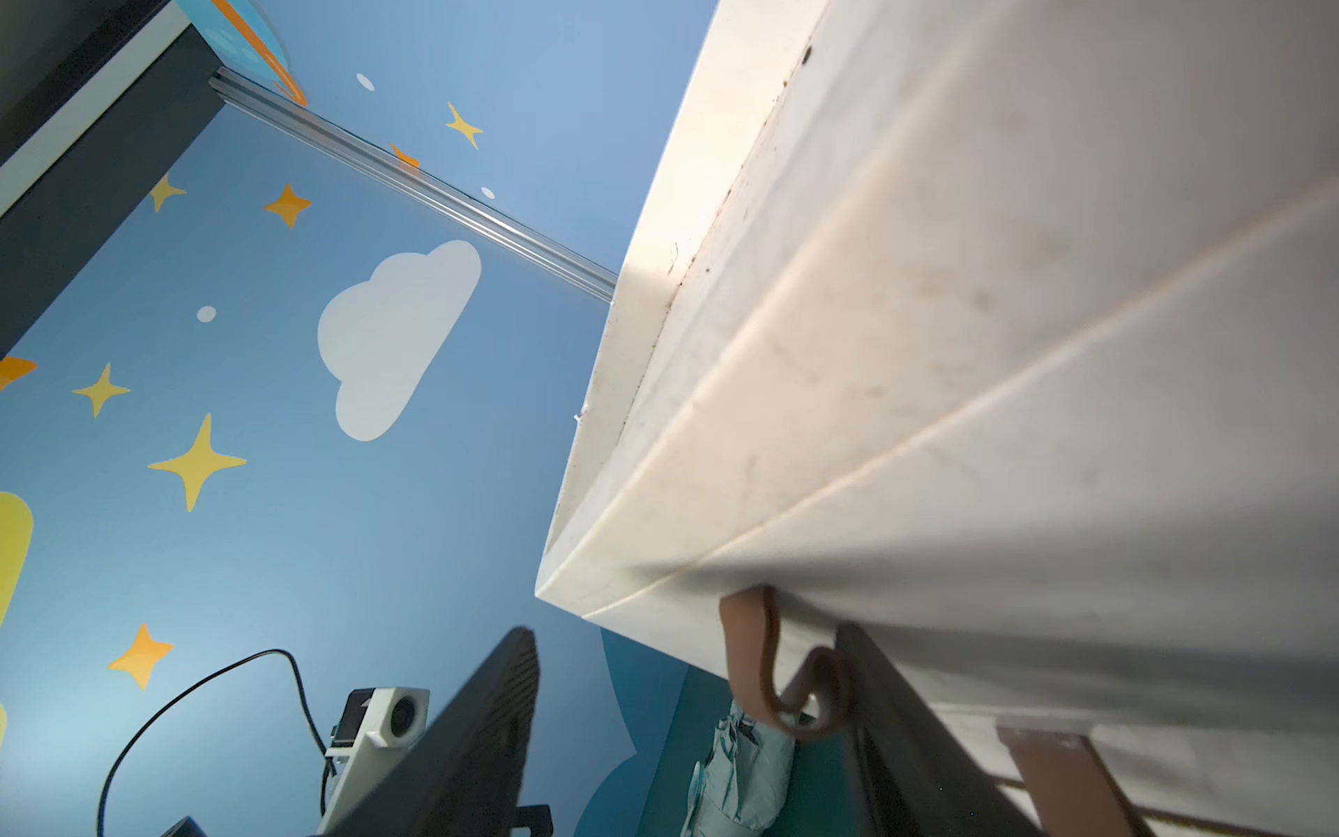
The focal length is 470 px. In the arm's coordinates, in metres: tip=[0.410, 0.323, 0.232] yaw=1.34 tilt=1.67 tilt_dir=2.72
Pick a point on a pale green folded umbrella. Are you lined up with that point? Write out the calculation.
Pale green folded umbrella: pixel (739, 777)
Where the gripper would land if it went straight down: (722, 685)
Error right in the picture ~ -0.223 m (as if seen from straight overhead; perspective puts the point's pixel right of the landing spot)
Error up in the picture ~ 0.204 m (as if seen from straight overhead; perspective puts the point's pixel below the landing spot)
Picture right, in the arm's axes = (cos(yaw), sin(yaw)) = (cos(1.34), sin(1.34)) = (0.229, 0.973)
Picture up, in the arm's axes = (-sin(yaw), cos(yaw)) = (-0.973, 0.229)
Move = error right * picture right + error up * picture up = -0.223 * (0.229, 0.973) + 0.204 * (-0.973, 0.229) = (-0.250, -0.170) m
New position = tip + move = (0.410, 0.323) + (-0.250, -0.170) = (0.160, 0.153) m
Length of the move = sqrt((-0.250)**2 + (-0.170)**2) = 0.302 m
Lined up (within 0.02 m)? 0.302 >= 0.02, so no
